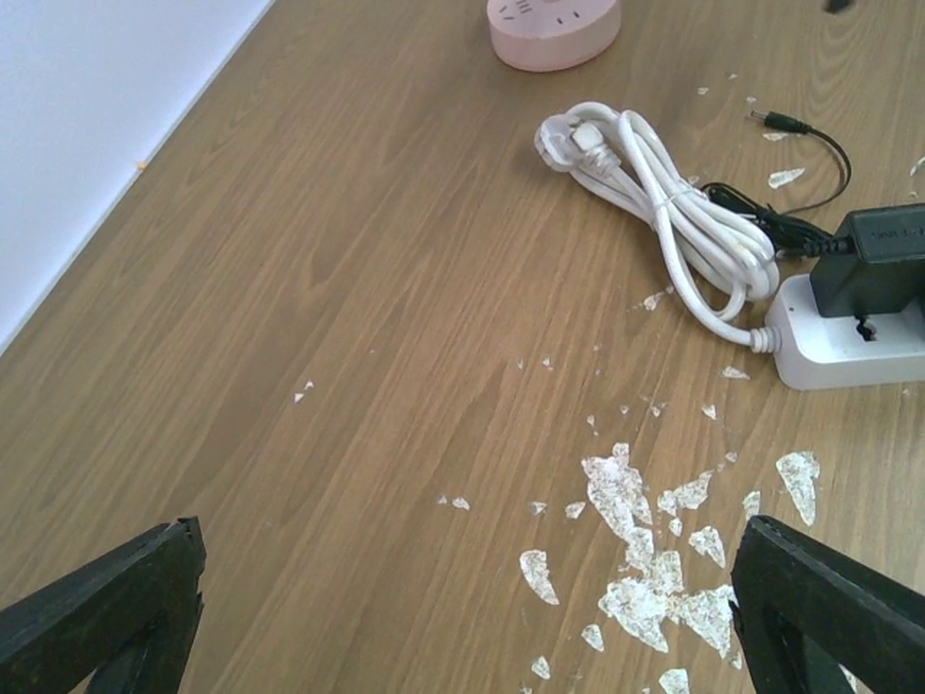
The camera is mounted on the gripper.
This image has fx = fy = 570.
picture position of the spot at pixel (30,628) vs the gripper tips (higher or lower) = lower
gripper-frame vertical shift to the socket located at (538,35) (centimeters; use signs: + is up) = 10.4
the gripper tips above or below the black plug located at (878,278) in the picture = below
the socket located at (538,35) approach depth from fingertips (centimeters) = 39.3
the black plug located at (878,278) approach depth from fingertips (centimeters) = 15.0
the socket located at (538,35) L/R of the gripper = right
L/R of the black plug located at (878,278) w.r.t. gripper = right
